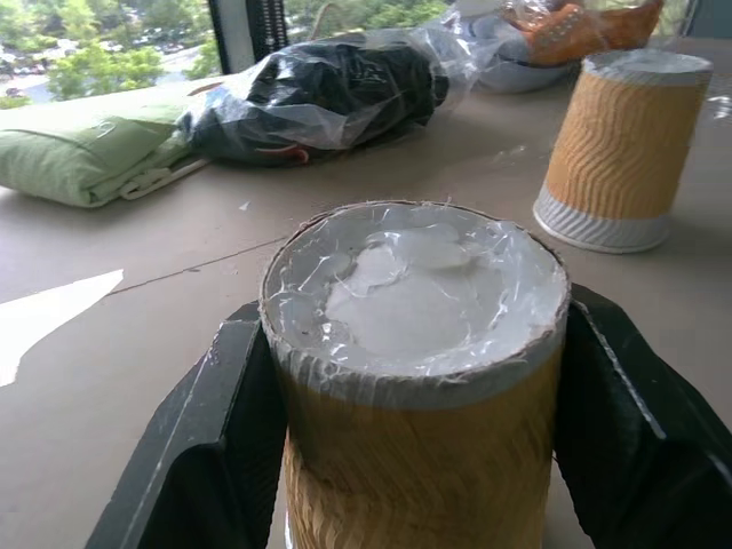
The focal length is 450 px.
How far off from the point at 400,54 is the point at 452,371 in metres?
0.31

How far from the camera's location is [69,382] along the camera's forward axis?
0.528ft

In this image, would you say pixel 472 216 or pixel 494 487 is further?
pixel 472 216

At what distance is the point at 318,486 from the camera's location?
3.08 inches

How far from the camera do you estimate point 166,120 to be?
1.010 feet

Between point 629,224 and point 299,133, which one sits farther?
point 299,133

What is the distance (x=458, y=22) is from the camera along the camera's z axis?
456 mm

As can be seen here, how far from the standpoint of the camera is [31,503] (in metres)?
0.12

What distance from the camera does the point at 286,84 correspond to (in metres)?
0.29

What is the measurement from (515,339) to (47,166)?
30.7 centimetres

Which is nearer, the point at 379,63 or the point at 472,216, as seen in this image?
the point at 472,216

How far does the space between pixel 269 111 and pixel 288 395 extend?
240 mm

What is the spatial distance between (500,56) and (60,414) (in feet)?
1.45

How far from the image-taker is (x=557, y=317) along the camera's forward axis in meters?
0.07

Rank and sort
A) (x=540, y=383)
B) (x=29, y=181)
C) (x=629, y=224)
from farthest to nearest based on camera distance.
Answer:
(x=29, y=181), (x=629, y=224), (x=540, y=383)

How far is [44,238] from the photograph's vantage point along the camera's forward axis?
0.24 metres

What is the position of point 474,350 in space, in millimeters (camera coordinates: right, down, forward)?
(16, 11, 67)

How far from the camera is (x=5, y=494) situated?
12.7 centimetres

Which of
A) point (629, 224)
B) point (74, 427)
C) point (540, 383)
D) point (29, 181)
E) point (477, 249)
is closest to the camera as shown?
point (540, 383)

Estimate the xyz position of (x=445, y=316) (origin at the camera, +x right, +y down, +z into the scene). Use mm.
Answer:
(13, 7, 76)

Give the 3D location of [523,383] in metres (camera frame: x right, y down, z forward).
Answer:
(0.023, 0.016, 0.066)

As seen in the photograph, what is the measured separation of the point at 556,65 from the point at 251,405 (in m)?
0.49

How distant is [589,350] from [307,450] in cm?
4.9
